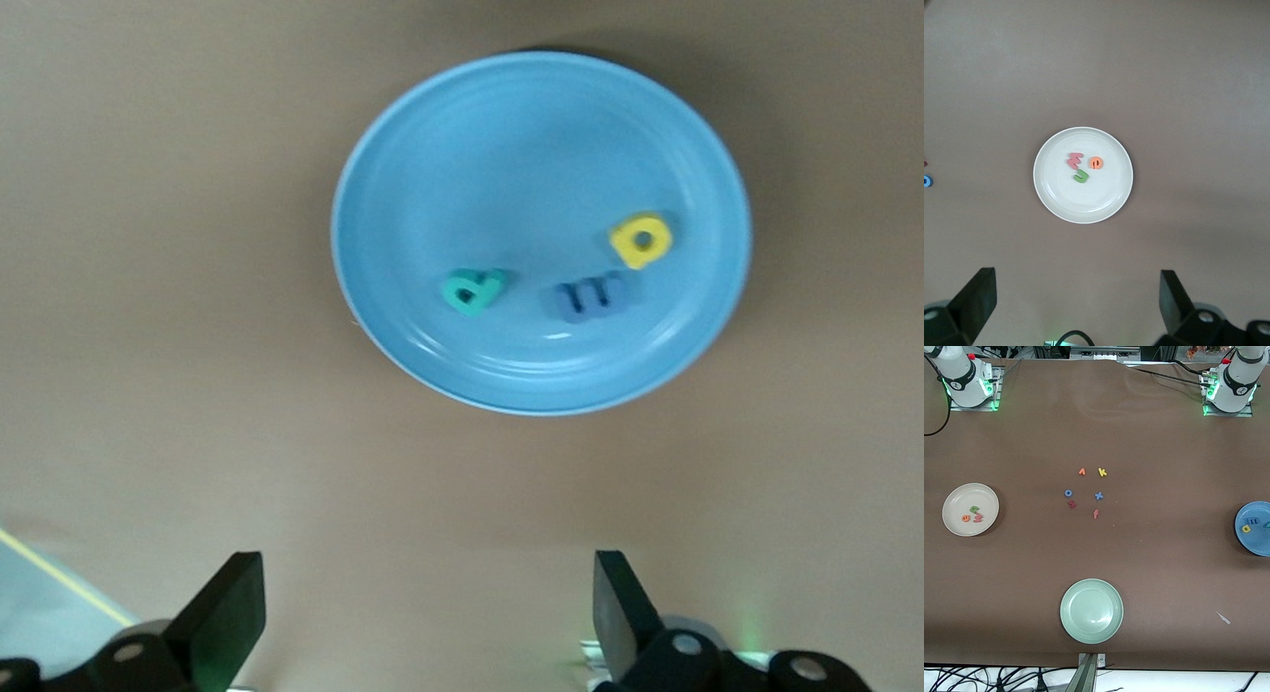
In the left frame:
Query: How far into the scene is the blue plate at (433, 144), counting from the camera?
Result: about 25.5 cm
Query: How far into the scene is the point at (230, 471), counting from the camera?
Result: about 45.2 cm
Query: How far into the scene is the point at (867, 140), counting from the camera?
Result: about 23.7 cm
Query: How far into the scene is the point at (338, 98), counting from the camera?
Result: about 25.4 cm
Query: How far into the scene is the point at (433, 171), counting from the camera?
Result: about 26.5 cm
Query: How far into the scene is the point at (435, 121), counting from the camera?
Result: about 24.7 cm
